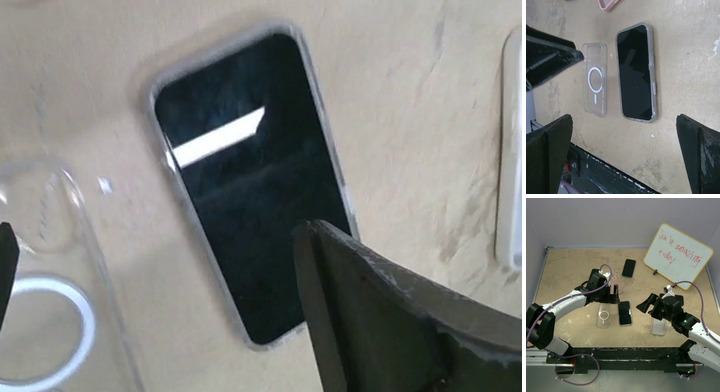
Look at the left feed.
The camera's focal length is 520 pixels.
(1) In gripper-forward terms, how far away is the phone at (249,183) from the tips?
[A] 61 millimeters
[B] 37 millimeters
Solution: [A] 61 millimeters
